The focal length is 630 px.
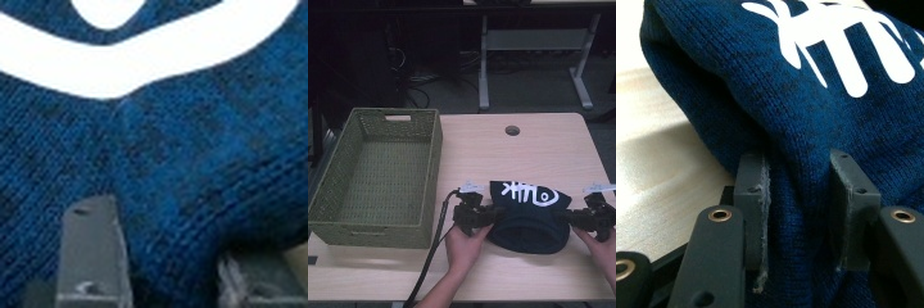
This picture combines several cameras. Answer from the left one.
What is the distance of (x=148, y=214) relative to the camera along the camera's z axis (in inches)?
3.32

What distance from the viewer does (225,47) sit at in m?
0.09

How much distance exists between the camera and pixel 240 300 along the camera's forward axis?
73mm

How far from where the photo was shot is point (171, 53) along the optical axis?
3.64 inches

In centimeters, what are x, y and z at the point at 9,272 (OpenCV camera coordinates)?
(-2.2, 1.8, 9.5)

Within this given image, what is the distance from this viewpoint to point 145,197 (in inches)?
3.39

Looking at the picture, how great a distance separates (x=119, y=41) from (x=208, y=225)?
3.4 cm

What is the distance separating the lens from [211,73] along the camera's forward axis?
8.8 cm

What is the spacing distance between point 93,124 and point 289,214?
1.29 inches

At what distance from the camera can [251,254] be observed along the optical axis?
8.2cm

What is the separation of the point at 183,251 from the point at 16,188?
3.1cm

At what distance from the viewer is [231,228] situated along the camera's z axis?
0.08m

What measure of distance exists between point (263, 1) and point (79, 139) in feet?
0.11

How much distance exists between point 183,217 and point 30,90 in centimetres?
3.7

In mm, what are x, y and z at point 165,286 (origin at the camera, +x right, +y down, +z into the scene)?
(1, 17, 82)

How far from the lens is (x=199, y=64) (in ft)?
0.29

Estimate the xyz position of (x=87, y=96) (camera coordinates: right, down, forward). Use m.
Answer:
(-0.011, -0.009, 0.097)
